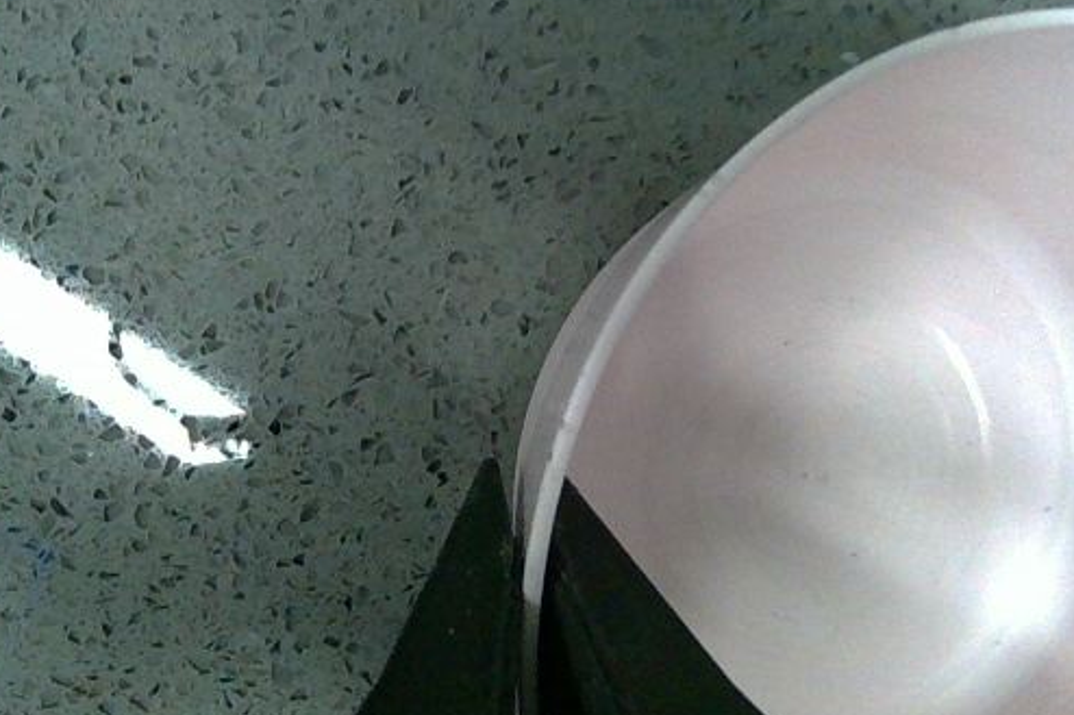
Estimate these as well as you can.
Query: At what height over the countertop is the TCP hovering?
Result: About 2.7 cm
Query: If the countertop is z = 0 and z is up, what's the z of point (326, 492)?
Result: About 0.0 cm
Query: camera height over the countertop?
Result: About 12.5 cm
